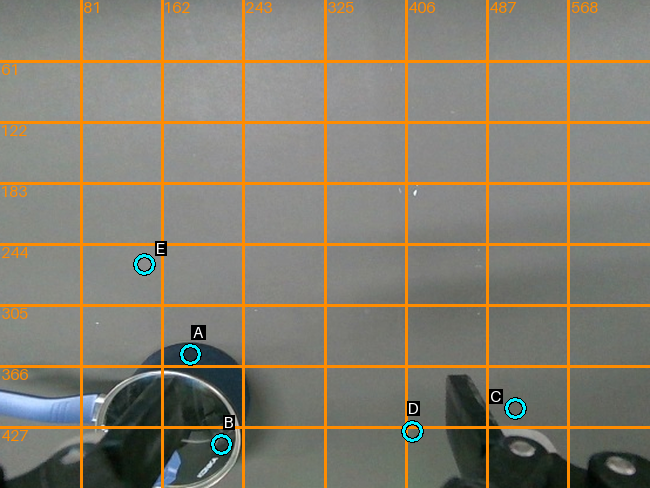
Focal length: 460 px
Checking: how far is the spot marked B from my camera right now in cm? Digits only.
59.0
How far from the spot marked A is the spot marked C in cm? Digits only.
44.8
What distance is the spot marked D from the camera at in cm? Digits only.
63.9
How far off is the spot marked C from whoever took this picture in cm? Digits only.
62.5
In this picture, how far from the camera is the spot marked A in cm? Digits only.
59.4
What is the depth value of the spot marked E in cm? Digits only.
59.0
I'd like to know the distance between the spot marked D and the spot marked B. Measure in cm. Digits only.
26.0
